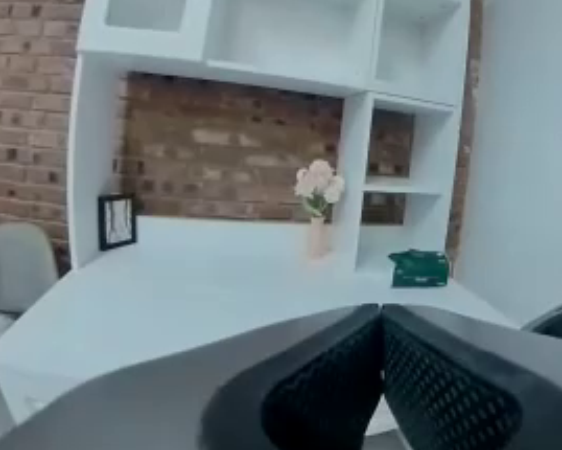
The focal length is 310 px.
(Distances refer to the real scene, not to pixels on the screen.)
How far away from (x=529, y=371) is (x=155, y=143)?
1.090 m

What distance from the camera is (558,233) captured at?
0.725 m

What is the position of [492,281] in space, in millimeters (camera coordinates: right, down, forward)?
(768, 251, 1026)

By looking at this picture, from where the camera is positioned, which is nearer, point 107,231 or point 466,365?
point 466,365

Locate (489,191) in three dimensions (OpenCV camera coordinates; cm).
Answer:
(77.5, -9.9, 100.8)

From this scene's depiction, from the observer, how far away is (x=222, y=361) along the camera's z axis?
0.285ft

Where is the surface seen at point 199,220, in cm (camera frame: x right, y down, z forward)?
(-25.0, -0.9, 101.5)

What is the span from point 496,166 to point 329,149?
635mm

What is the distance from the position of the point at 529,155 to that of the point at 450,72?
415 millimetres

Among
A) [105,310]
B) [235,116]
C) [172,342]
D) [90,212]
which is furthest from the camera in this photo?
[235,116]

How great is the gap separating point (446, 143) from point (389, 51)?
376 millimetres

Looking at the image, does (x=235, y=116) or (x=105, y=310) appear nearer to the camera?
(x=105, y=310)

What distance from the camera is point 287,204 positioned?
3.610 ft

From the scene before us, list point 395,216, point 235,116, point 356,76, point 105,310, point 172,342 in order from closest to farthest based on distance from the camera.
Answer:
point 172,342 < point 105,310 < point 356,76 < point 235,116 < point 395,216

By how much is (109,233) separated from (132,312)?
0.352 meters

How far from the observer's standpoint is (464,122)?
105.6 cm

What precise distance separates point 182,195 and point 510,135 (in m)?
1.153

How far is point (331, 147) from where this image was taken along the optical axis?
1.054 m

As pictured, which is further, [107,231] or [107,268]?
[107,231]

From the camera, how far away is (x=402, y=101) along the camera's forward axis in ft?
2.376

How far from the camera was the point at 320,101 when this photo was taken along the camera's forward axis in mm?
1002

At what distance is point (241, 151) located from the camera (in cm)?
103.5

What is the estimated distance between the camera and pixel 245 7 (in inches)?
32.68
